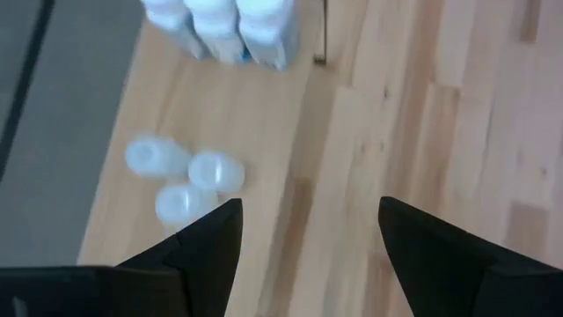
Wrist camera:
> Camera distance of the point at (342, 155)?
The point at (342, 155) sits about 16.5 inches away.
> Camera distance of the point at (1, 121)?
The point at (1, 121) sits about 55.9 inches away.
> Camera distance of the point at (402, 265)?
The point at (402, 265) sits about 3.5 inches away.
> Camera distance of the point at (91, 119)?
The point at (91, 119) sits about 53.4 inches away.
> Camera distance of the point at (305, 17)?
The point at (305, 17) sits about 11.6 inches away.
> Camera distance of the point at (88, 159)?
The point at (88, 159) sits about 52.4 inches away.
